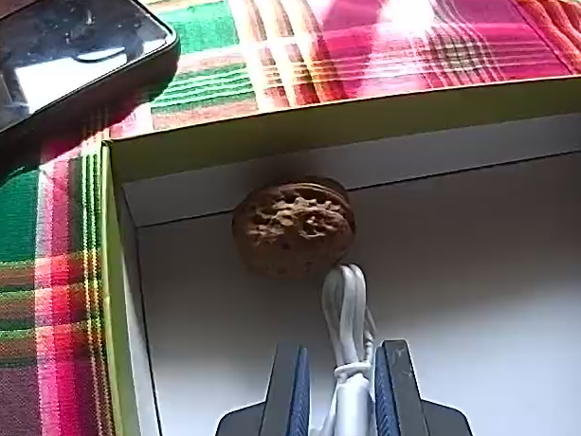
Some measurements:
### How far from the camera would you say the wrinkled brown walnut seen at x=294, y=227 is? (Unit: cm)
13.5 cm

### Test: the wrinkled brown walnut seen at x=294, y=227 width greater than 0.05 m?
no

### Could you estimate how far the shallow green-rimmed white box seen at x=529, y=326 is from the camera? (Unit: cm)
14.9 cm

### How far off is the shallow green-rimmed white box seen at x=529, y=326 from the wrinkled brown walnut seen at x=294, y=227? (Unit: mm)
68 mm

